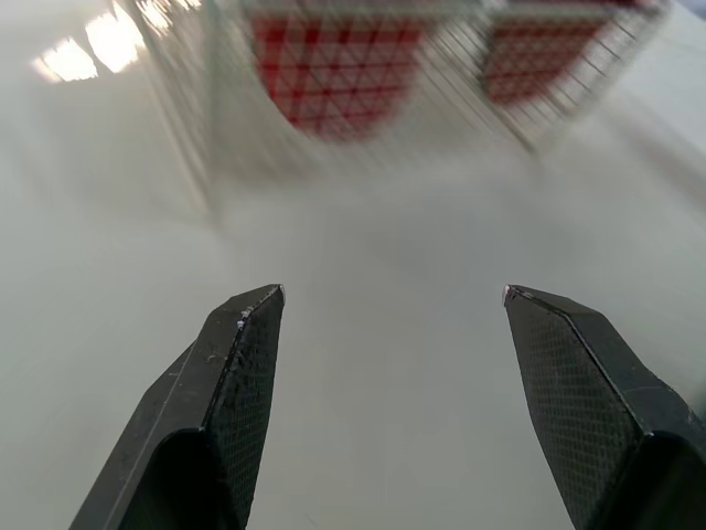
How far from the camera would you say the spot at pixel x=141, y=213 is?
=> 20.0 cm.
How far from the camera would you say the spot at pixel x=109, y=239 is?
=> 18.9 cm.
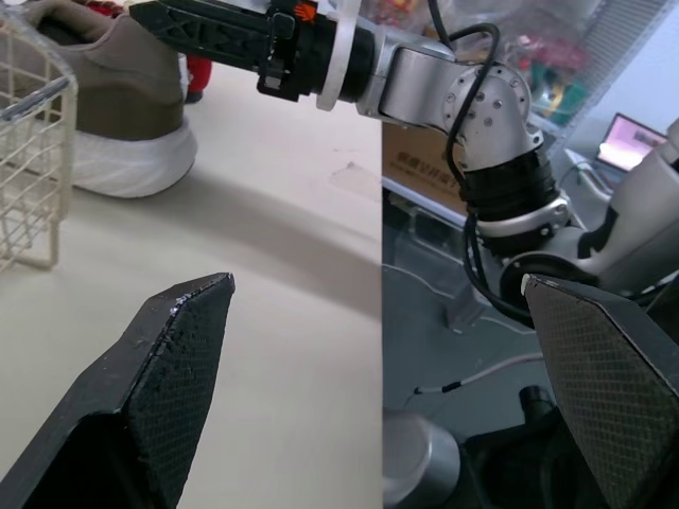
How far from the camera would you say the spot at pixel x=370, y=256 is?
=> 35.6 cm.
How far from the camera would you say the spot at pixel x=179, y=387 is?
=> 7.0 cm.
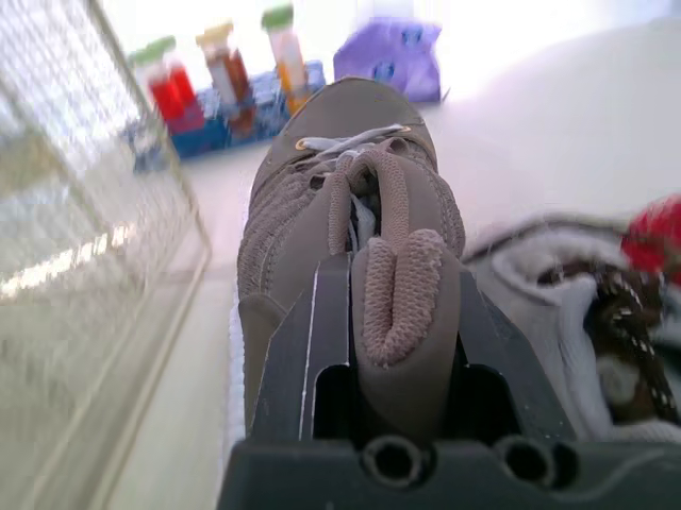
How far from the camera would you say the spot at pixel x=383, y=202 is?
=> 10.3 cm.
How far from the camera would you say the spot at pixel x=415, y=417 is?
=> 6.3 cm.
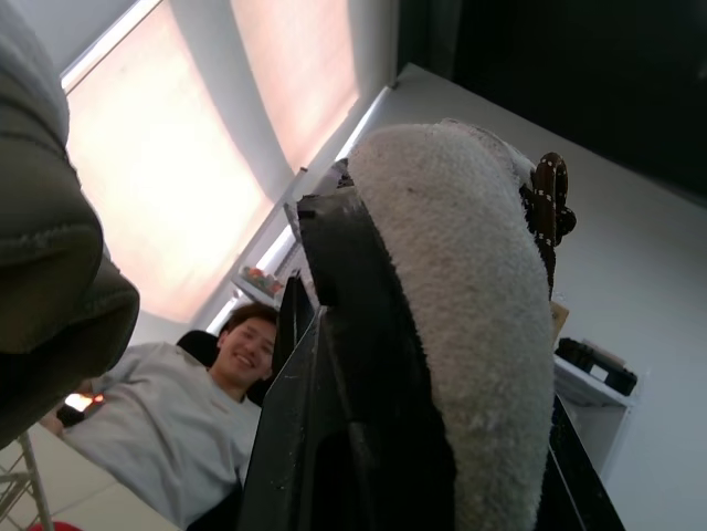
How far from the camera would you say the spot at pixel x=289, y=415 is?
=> 6.4 cm.
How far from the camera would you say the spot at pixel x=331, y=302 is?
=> 6.4 cm.
